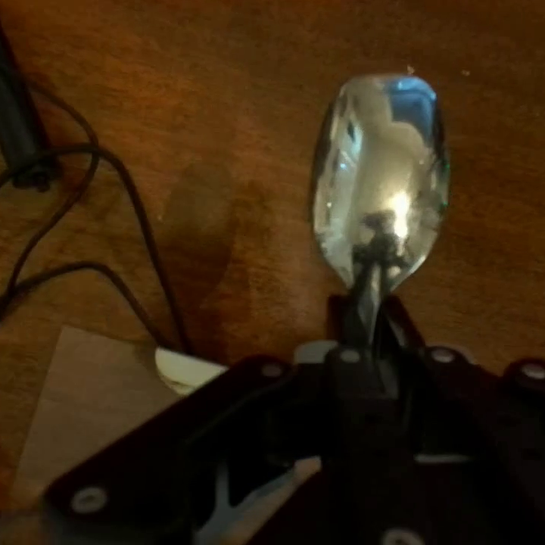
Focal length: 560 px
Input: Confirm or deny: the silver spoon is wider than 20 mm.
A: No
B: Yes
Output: B
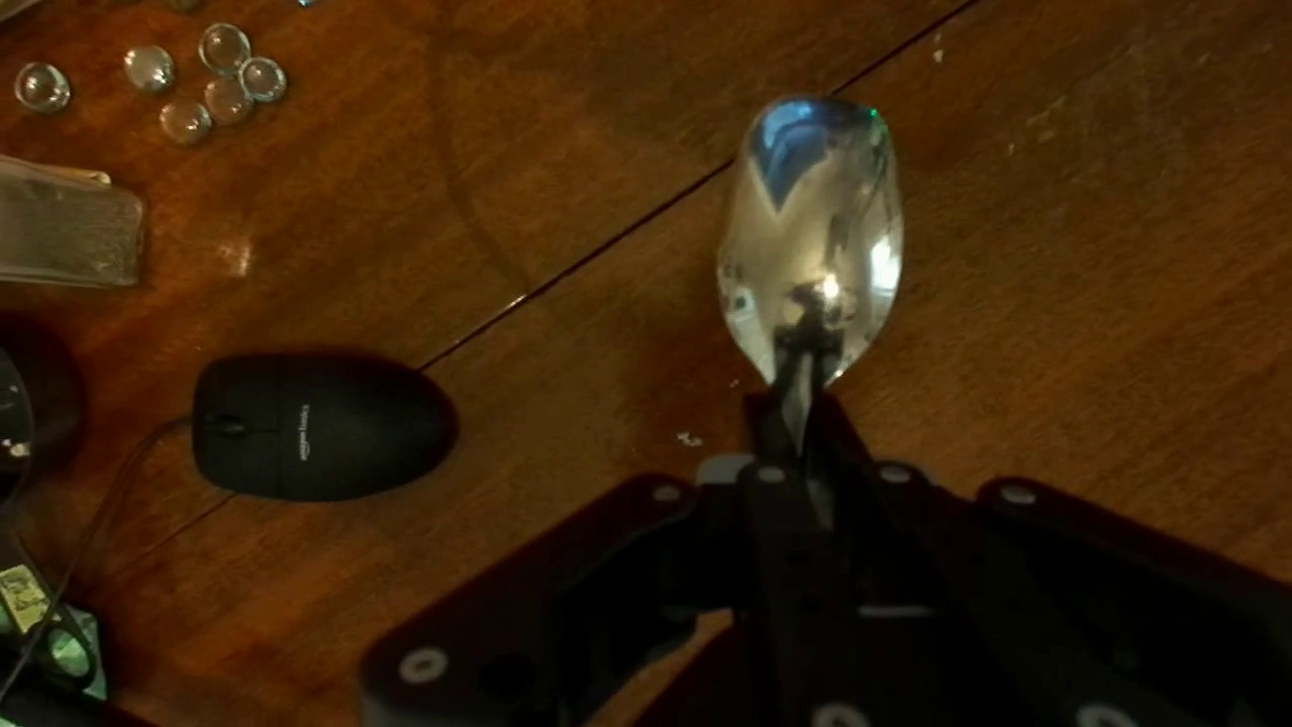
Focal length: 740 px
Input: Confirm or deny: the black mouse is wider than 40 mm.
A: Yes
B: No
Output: A
